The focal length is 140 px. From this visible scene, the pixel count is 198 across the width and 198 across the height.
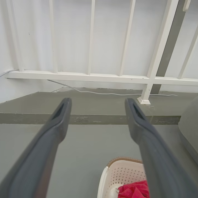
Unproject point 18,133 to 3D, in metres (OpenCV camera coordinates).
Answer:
(-0.418, 0.179, 0.680)

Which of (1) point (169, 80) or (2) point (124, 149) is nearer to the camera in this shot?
(2) point (124, 149)

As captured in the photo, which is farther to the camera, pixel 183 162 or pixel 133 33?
pixel 133 33

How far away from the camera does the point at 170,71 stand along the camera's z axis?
1028mm

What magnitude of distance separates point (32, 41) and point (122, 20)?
1.764 ft

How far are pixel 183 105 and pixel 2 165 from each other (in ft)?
3.568

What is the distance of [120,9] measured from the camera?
745 millimetres

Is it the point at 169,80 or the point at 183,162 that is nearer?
the point at 183,162

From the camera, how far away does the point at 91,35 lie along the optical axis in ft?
2.144

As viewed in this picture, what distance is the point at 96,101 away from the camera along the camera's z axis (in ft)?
2.881

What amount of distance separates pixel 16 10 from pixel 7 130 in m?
0.608

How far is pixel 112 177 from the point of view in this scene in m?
0.469

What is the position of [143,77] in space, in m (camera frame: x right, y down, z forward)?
(0.264, -0.130, 0.822)

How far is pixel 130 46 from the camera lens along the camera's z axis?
36.60 inches

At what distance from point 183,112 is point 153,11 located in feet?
2.110

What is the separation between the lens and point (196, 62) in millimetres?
923

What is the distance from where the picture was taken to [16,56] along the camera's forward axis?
0.672 m
